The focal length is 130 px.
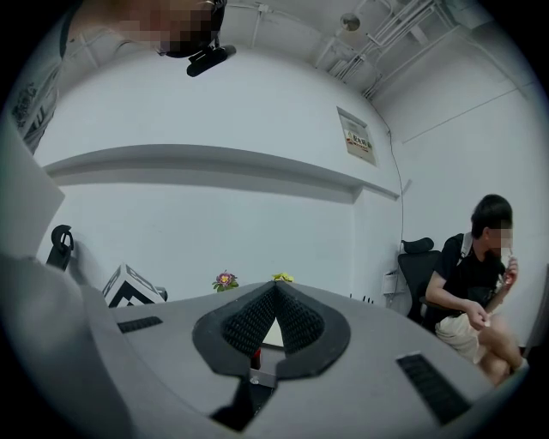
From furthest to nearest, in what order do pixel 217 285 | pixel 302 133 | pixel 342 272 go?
pixel 342 272, pixel 302 133, pixel 217 285

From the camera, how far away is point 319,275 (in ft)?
2.810

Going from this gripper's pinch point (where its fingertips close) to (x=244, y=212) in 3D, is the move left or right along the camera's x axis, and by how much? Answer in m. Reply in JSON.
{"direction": "left", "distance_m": 0.171}

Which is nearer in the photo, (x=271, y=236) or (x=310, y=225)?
(x=271, y=236)

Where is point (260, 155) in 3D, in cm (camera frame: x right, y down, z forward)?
(-7.8, -33.6, 65.1)

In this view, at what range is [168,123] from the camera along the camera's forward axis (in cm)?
48.3

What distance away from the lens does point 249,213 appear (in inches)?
29.27

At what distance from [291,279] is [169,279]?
658 millimetres

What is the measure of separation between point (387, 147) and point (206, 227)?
6.593ft

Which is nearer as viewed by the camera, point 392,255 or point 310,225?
point 310,225

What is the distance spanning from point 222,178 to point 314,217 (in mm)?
648

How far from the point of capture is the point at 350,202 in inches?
40.26

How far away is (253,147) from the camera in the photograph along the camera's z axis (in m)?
0.616

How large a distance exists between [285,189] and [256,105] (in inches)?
22.64

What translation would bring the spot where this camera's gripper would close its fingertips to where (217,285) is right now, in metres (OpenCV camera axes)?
(-0.270, 0.269, 0.449)

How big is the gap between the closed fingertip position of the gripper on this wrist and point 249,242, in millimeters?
642

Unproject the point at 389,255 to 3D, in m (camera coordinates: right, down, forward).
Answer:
(1.143, 0.374, 1.014)

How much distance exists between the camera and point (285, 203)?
2.703ft

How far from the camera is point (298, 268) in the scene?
808 mm

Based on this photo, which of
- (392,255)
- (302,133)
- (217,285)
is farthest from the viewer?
(392,255)

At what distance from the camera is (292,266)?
0.798 meters

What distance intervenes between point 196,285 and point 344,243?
3.496 feet

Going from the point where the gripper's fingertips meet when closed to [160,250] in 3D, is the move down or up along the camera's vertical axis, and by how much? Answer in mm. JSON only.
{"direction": "down", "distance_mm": 124}

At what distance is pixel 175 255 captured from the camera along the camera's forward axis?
0.587 m

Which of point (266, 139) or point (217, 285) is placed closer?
point (217, 285)

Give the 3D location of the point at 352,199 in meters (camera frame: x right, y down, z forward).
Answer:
(0.684, -0.167, 1.032)

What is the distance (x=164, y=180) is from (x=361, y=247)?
1.461 metres
